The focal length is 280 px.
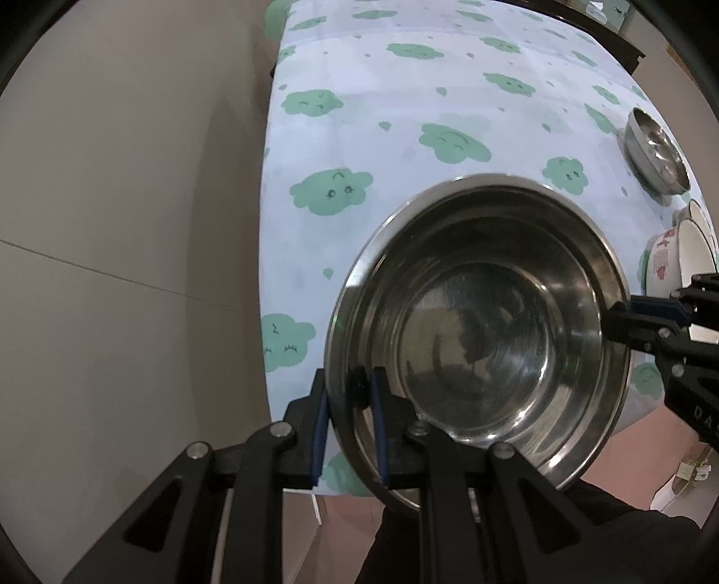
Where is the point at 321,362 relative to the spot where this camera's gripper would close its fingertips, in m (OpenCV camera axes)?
(-0.022, 0.005, 0.066)

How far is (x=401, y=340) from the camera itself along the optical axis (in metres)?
0.153

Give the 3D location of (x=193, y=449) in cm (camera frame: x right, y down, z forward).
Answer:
(-4.7, 4.2, 6.3)

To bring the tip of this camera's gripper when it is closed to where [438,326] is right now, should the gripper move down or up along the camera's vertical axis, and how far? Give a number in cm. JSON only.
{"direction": "up", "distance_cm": 2.4}

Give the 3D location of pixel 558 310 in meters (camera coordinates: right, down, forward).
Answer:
(0.137, 0.002, 0.145)

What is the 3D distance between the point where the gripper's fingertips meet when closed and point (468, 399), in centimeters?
8.1

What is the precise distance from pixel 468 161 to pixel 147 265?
448 millimetres

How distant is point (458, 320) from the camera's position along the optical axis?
0.157 m

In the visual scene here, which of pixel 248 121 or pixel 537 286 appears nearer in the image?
pixel 537 286

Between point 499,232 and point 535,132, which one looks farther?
point 535,132

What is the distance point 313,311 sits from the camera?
202 mm

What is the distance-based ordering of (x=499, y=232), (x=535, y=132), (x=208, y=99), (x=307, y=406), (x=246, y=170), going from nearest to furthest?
(x=307, y=406)
(x=499, y=232)
(x=535, y=132)
(x=208, y=99)
(x=246, y=170)

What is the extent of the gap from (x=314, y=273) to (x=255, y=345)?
1.769 feet

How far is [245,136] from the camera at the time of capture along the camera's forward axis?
2.367ft

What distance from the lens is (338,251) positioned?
20.5 cm

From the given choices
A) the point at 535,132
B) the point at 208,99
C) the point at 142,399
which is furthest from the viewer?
the point at 208,99

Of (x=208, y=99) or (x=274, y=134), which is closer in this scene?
(x=274, y=134)

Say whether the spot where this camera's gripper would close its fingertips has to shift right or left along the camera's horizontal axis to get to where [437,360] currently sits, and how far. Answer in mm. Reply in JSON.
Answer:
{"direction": "right", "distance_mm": 51}

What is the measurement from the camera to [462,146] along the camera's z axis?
0.204 metres

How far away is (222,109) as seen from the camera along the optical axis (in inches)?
22.36

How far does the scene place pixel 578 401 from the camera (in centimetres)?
12.3

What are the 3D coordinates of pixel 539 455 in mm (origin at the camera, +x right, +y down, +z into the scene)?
(117, 92, 123)

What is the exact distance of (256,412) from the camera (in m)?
0.615

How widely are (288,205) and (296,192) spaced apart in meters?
0.014

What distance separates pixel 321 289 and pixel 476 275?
0.110 meters

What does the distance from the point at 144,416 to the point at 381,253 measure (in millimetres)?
393

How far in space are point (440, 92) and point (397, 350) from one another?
0.874 ft
